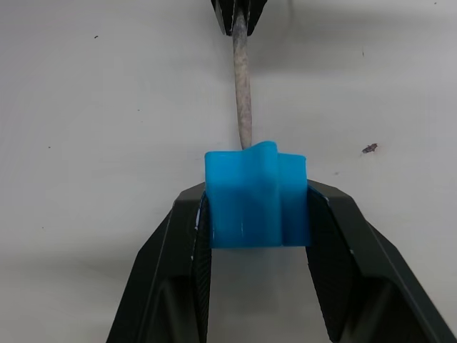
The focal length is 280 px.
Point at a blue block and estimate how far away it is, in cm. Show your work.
Position in the image: (255, 185)
Edges: (254, 145), (259, 246)
Apparent span = √((259 - 254)² + (246 - 145)²) = 101 px
Physical span ≈ 2.9 cm
Depth = focal length × physical span / apparent span = 280 × 2.9 / 101 = 8.0 cm
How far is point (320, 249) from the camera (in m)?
0.07
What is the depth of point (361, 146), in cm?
11.4
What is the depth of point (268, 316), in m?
0.08
